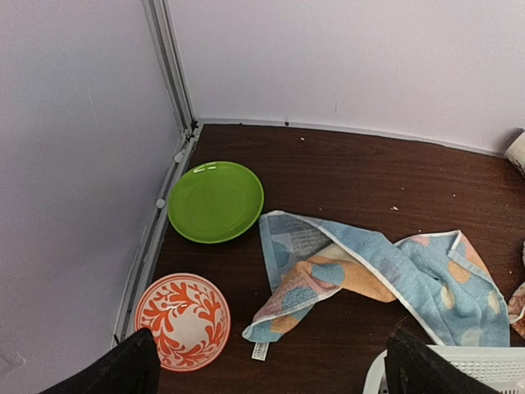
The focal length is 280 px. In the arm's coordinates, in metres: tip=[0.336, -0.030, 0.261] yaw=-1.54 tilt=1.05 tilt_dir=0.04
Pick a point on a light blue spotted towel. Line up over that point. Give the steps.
Light blue spotted towel: at (435, 272)
Spot straight below the gripper: (273, 369)
Gap right in the image ≈ 0.230 m
Gap up in the image ≈ 0.110 m
Image right, in the arm's axes = (cos(yaw), sin(yaw)) = (cos(-1.54), sin(-1.54)) = (0.031, -1.000)
Image up, in the arm's axes = (-sin(yaw), cos(yaw)) = (1.000, 0.031)
Move = gap right × image right + gap up × image up = 0.230 × (0.031, -1.000) + 0.110 × (1.000, 0.031) = (0.117, -0.227) m
New position = tip + move = (0.336, -0.030) + (0.117, -0.227) = (0.453, -0.257) m
Length of the move = √(0.117² + (-0.227)²) = 0.255 m
Lined up before the move (within 0.02 m)? 0.255 ≥ 0.02, so no
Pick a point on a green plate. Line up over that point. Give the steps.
Green plate: at (216, 201)
Spot straight below the gripper: (273, 369)
Gap right in the image ≈ -0.091 m
Gap up in the image ≈ 0.243 m
Image right, in the arm's axes = (cos(yaw), sin(yaw)) = (cos(-1.54), sin(-1.54)) = (0.031, -1.000)
Image up, in the arm's axes = (-sin(yaw), cos(yaw)) = (1.000, 0.031)
Move = gap right × image right + gap up × image up = -0.091 × (0.031, -1.000) + 0.243 × (1.000, 0.031) = (0.240, 0.099) m
New position = tip + move = (0.336, -0.030) + (0.240, 0.099) = (0.576, 0.069) m
Length of the move = √(0.240² + 0.099²) = 0.260 m
Lined up before the move (within 0.02 m)? 0.260 ≥ 0.02, so no
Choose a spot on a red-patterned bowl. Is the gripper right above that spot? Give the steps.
Red-patterned bowl: at (184, 311)
Spot straight below the gripper: (273, 369)
Gap right in the image ≈ -0.113 m
Gap up in the image ≈ 0.067 m
Image right, in the arm's axes = (cos(yaw), sin(yaw)) = (cos(-1.54), sin(-1.54)) = (0.031, -1.000)
Image up, in the arm's axes = (-sin(yaw), cos(yaw)) = (1.000, 0.031)
Move = gap right × image right + gap up × image up = -0.113 × (0.031, -1.000) + 0.067 × (1.000, 0.031) = (0.063, 0.115) m
New position = tip + move = (0.336, -0.030) + (0.063, 0.115) = (0.399, 0.085) m
Length of the move = √(0.063² + 0.115²) = 0.131 m
Lined up (within 0.02 m)? 0.131 ≥ 0.02, so no
